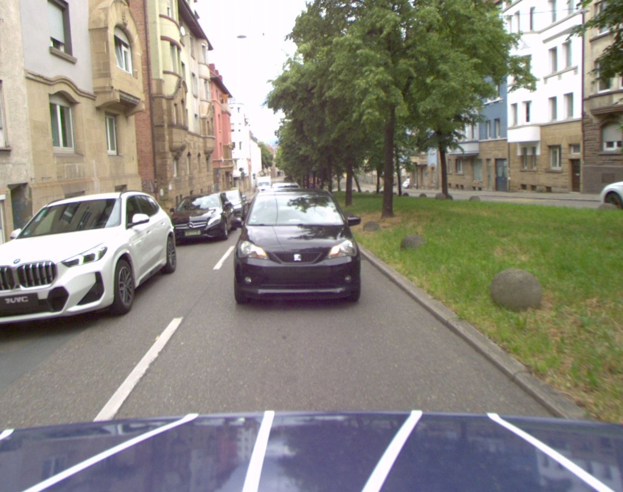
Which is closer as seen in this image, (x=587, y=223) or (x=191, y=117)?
(x=587, y=223)

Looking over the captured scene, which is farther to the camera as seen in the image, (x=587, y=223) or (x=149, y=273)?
(x=587, y=223)

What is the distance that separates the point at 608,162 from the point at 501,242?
2148cm

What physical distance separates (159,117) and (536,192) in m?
25.6

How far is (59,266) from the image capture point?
471cm

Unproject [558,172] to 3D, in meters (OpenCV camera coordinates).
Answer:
(16.07, -4.95, 30.05)

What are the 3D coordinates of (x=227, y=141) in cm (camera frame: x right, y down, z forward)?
(-1025, -1261, 5046)

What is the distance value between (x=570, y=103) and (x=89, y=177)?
28697 mm

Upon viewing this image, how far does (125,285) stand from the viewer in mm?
5555

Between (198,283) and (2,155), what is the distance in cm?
647

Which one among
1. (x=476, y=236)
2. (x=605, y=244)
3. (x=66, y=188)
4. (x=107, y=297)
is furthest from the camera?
(x=66, y=188)

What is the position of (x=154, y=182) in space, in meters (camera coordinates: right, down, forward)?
(-9.35, -3.71, 24.61)

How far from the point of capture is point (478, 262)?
22.8 ft

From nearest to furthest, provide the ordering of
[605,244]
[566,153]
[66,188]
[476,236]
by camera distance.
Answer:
[605,244] → [476,236] → [66,188] → [566,153]

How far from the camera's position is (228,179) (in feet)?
174

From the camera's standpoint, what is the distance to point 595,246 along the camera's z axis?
7.41m

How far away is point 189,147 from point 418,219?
21.7 metres

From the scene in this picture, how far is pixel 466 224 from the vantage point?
38.3 ft

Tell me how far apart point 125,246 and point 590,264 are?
20.6 feet

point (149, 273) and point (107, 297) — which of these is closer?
point (107, 297)

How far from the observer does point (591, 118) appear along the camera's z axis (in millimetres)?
26487

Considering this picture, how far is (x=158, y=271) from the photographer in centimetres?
732

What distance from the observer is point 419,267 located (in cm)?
716
